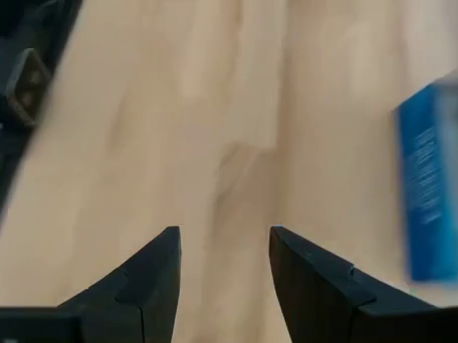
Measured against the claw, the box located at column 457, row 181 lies right.
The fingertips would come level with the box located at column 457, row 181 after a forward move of 131 mm.
